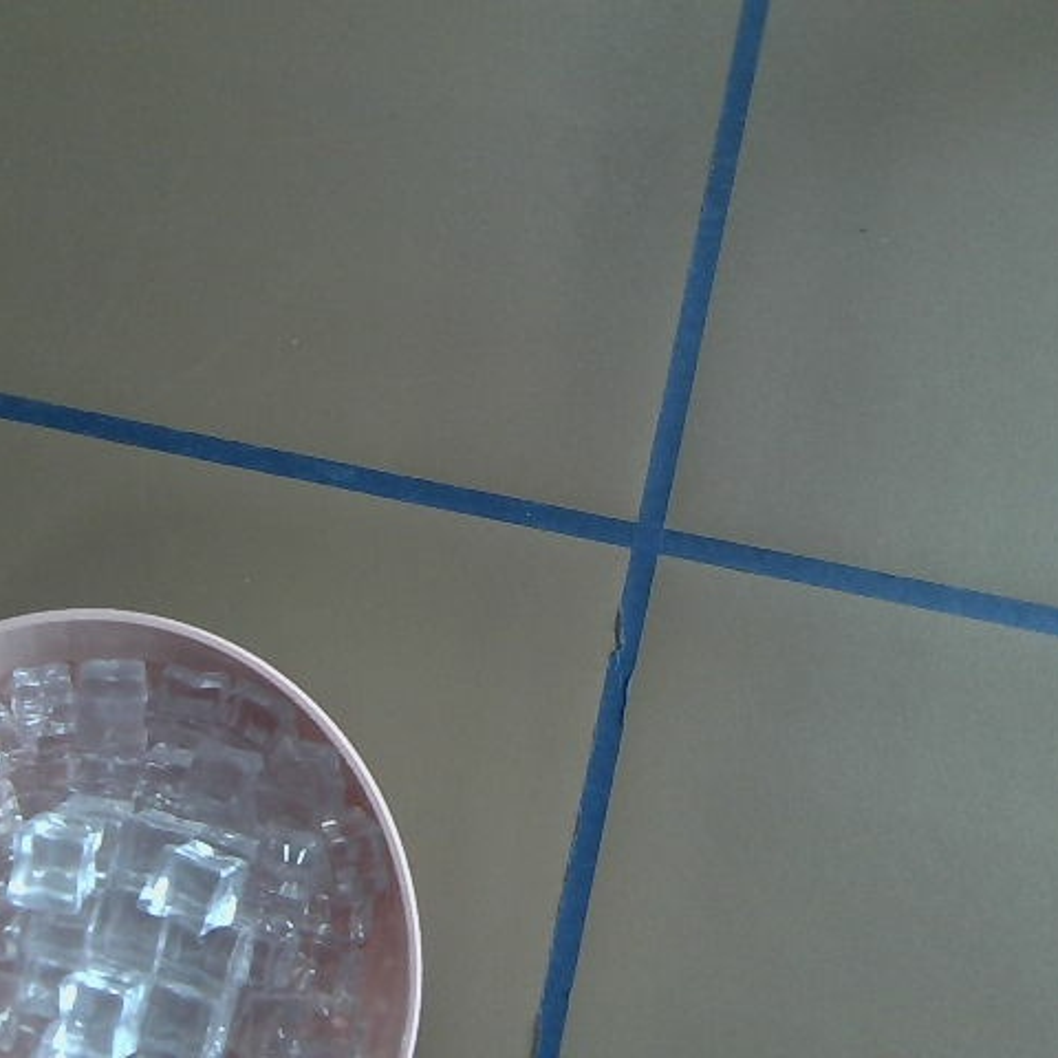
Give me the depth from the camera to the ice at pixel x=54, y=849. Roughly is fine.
0.33 meters

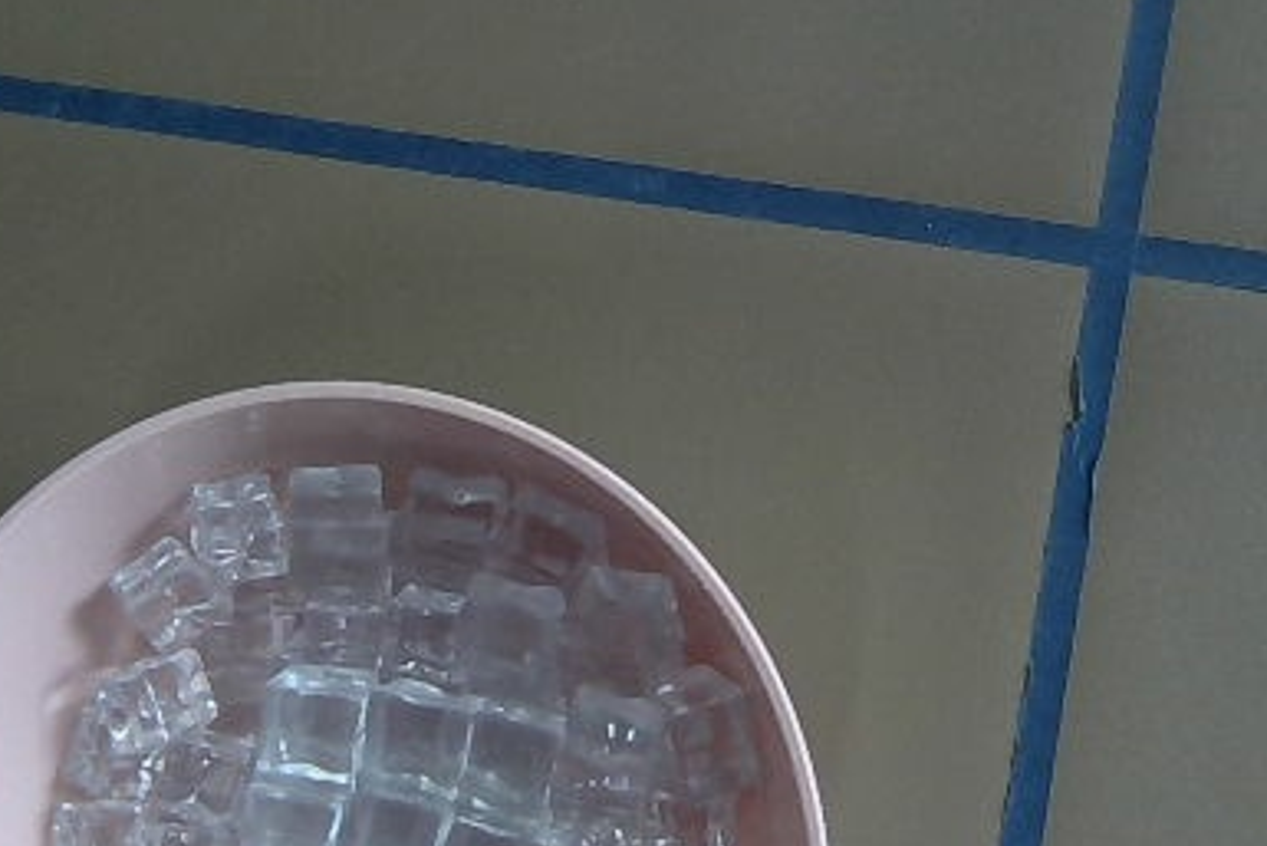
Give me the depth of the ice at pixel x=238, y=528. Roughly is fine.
0.36 meters

